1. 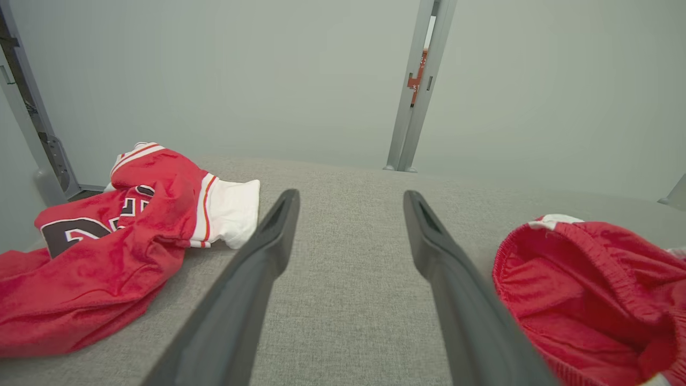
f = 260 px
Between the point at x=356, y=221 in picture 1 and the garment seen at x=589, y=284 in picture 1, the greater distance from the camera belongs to the point at x=356, y=221 in picture 1.
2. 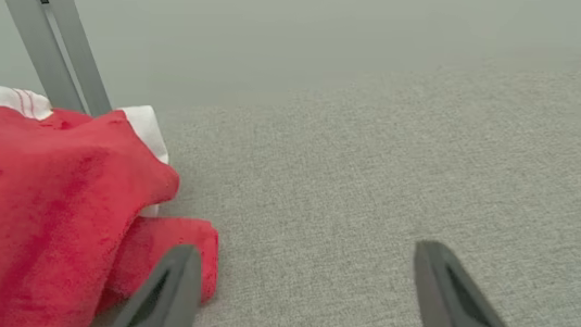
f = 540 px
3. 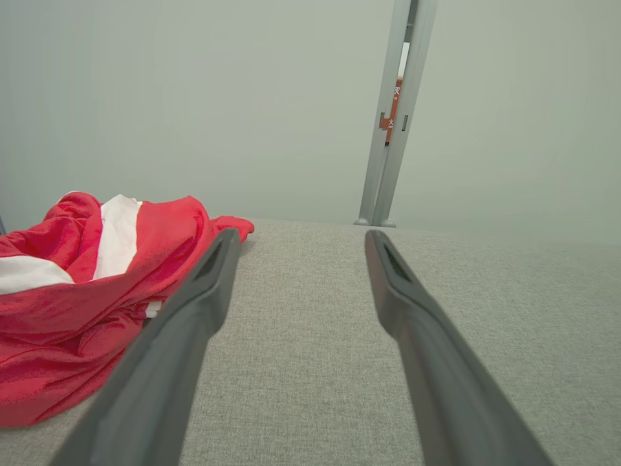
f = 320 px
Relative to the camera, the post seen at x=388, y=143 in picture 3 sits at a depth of 0.729 m.
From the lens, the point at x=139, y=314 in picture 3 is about 0.245 m away.
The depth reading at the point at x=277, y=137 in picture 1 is 0.722 m.
